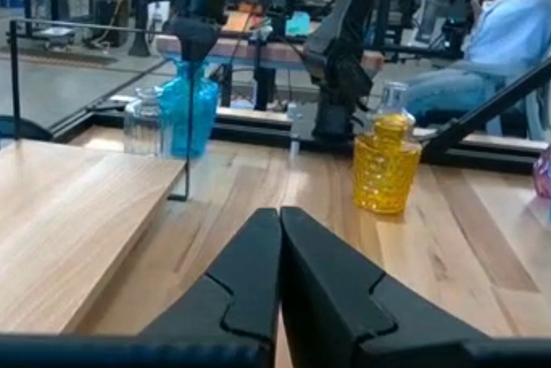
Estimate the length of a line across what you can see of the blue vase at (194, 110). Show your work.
Physical span ≈ 7.2 cm
Opposite edges: (161, 110), (216, 110)
Apparent span = 216 - 161 = 55 px
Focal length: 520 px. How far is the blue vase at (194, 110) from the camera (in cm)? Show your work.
Distance from the camera = focal length × physical span / apparent span = 520 × 7.2 / 55 = 68.1 cm
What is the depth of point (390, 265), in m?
0.475
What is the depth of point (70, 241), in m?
0.393
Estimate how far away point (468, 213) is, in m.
0.593
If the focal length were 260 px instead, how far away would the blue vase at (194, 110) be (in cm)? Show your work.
Distance from the camera = focal length × physical span / apparent span = 260 × 7.2 / 55 = 34.0 cm
